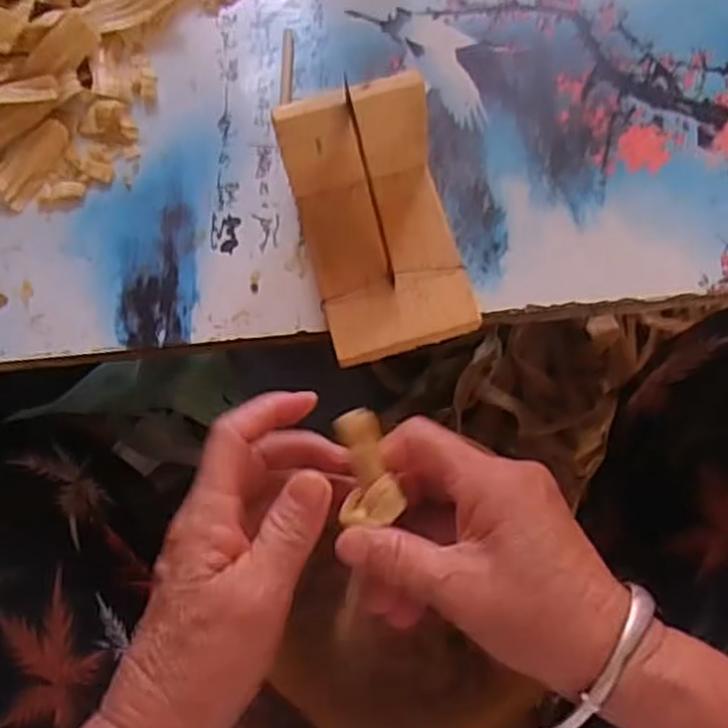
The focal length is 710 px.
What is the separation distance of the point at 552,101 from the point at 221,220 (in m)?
0.200

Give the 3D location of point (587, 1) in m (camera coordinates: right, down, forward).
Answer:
(0.136, -0.221, 0.431)

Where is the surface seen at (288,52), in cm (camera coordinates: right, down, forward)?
(-4.6, -19.0, 43.0)

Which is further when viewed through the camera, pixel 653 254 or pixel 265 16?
pixel 265 16

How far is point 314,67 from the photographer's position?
16.71 inches

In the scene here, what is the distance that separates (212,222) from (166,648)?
8.85 inches

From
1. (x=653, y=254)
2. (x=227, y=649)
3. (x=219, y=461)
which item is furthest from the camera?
(x=653, y=254)

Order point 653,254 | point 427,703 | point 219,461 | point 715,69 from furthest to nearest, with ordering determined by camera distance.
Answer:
point 427,703 > point 715,69 > point 653,254 > point 219,461

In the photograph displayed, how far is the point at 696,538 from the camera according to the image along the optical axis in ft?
1.291

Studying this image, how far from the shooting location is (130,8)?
0.435 m

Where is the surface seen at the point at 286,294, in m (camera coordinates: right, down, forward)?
(-0.040, -0.036, 0.370)

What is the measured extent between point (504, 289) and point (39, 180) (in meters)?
0.268

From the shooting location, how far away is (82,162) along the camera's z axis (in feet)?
1.332

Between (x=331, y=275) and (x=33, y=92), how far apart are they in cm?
20.9

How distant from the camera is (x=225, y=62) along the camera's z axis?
1.419ft

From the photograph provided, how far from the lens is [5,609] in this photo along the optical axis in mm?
377

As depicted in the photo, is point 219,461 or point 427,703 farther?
point 427,703

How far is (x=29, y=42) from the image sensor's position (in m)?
0.415

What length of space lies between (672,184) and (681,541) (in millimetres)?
198

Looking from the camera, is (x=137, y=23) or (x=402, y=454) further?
(x=137, y=23)

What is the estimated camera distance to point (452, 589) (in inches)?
10.68

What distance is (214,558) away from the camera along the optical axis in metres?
0.270

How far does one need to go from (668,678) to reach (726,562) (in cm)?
15.2
